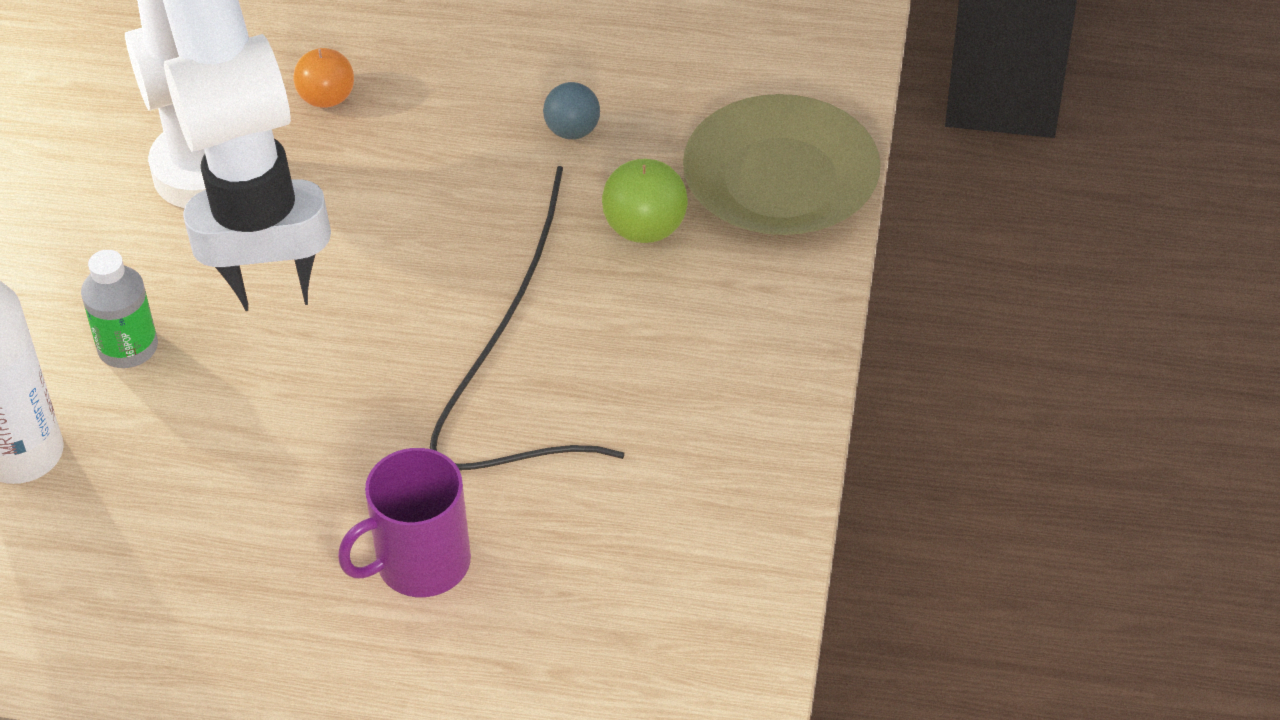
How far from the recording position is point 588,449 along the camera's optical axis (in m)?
2.202

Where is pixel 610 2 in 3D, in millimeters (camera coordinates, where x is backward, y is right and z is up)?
(-2592, -31, 376)

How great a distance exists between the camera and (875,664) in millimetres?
2802

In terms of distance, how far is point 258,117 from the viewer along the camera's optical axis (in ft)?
6.459

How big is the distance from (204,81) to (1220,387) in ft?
5.102

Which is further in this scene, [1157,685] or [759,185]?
[1157,685]

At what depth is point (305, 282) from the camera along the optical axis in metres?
2.137

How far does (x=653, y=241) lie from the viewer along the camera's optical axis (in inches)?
92.44

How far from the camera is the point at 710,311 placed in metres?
2.312

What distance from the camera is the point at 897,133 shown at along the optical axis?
3.350 m

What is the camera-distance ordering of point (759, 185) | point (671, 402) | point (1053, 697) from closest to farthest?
point (671, 402) → point (759, 185) → point (1053, 697)

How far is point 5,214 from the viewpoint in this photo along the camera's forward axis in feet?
7.896

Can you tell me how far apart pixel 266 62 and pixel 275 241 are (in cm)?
17.4

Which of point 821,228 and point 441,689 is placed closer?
point 441,689

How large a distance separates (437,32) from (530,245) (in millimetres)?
321

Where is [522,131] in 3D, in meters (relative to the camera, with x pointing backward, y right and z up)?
(-2.470, -0.118, 0.229)

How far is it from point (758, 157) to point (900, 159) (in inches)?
36.03
